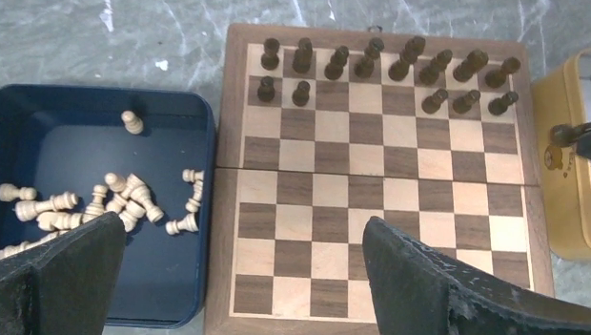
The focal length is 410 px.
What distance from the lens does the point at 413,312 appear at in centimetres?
10.3

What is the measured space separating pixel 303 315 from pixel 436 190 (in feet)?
0.51

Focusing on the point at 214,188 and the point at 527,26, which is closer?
the point at 214,188

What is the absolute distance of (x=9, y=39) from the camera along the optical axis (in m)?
0.39

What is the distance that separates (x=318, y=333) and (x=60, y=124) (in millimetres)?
297

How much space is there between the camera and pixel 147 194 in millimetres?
350

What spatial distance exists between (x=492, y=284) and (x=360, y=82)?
0.32m

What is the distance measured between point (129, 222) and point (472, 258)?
0.29 m

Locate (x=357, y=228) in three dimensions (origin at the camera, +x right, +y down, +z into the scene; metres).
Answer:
(0.052, 0.052, 0.352)

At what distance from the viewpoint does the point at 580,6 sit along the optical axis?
1.544 ft

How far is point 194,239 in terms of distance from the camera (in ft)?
1.17

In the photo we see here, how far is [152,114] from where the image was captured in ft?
1.23

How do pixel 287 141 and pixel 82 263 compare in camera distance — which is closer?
pixel 82 263

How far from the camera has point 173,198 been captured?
0.36m

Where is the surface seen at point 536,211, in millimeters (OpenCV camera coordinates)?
(208, 38, 374)

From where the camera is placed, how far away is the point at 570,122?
37.7cm

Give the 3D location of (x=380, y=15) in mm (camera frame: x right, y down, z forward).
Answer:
(88, -158, 440)

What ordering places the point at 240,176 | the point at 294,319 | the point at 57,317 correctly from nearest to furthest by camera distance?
the point at 57,317 → the point at 294,319 → the point at 240,176

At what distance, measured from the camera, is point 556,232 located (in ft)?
1.25

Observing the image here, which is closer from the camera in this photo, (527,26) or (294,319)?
(294,319)

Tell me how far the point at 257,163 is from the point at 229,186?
3.2 centimetres

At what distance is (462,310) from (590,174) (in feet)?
1.14

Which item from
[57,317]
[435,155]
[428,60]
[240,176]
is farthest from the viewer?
[428,60]
